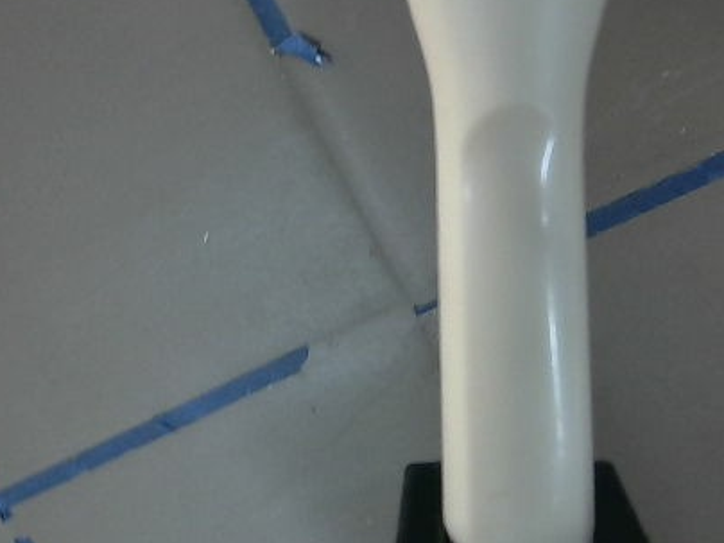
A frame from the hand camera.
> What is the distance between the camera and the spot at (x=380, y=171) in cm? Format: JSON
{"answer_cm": 34.6}
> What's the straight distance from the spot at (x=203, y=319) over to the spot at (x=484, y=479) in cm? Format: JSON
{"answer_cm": 27.2}
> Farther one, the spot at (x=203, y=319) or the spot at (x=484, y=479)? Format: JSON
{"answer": "spot at (x=203, y=319)"}
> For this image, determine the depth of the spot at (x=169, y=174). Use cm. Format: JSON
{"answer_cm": 36.3}
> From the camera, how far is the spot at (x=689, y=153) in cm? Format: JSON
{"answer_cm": 32.0}
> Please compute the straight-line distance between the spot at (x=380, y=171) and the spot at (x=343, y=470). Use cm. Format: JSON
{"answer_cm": 14.5}
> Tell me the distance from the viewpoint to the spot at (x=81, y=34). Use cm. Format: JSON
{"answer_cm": 34.8}
